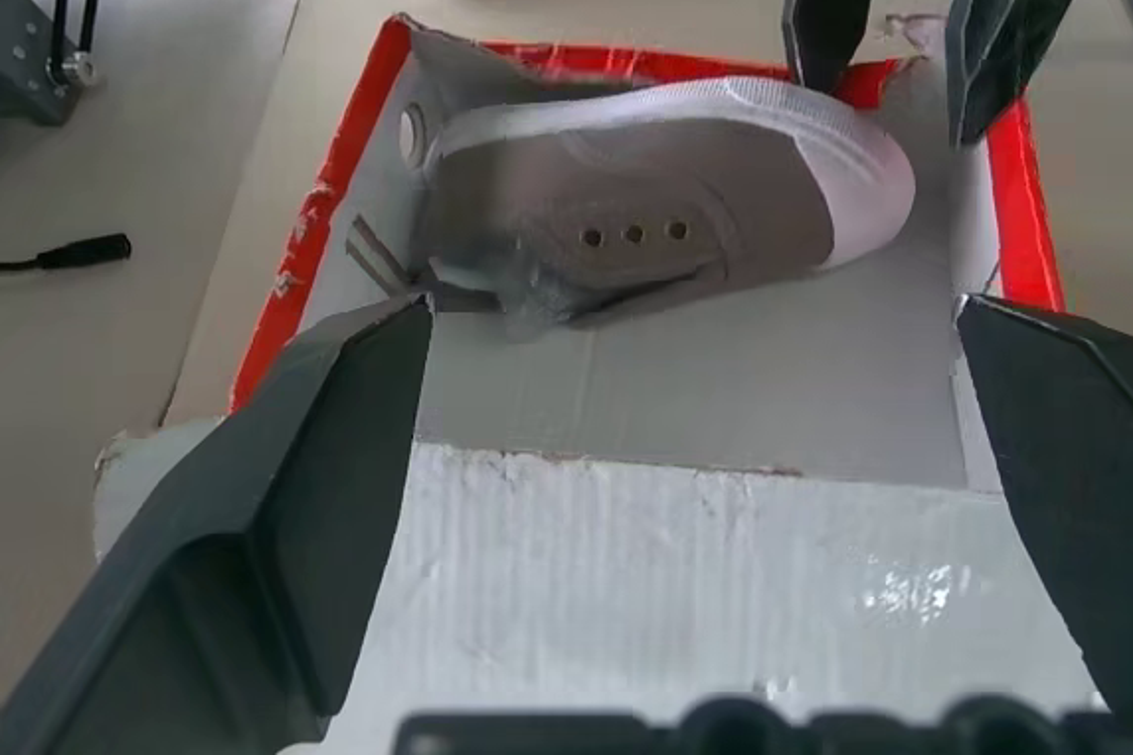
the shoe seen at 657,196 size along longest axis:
161 mm
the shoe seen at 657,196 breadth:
74 mm
